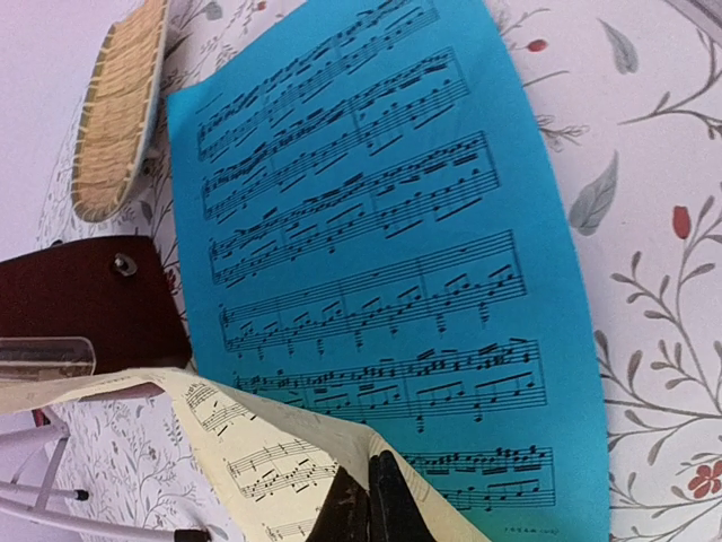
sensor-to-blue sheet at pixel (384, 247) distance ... 0.16m
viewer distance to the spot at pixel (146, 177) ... 0.27m
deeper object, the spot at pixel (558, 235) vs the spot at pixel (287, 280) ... the spot at pixel (287, 280)
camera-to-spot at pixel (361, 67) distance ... 0.16m
